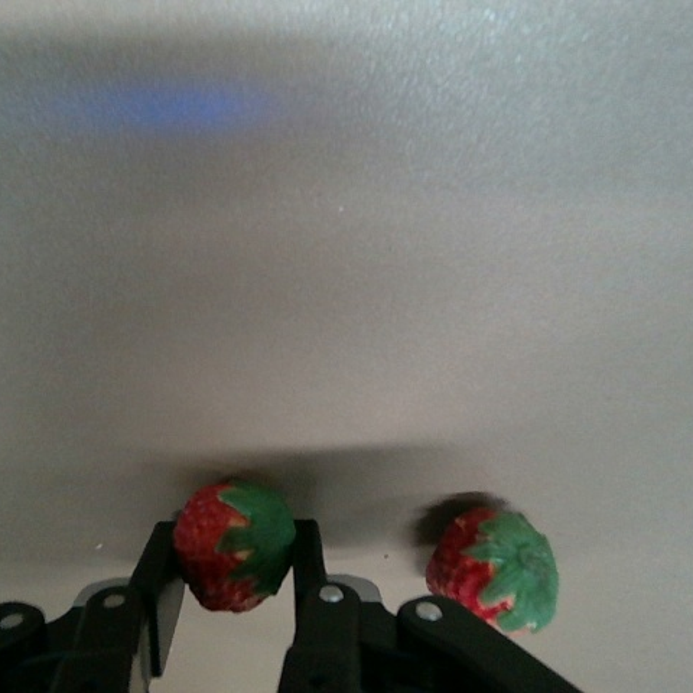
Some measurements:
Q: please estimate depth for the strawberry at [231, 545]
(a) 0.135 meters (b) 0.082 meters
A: a
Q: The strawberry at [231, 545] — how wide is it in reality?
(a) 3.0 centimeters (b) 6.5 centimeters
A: a
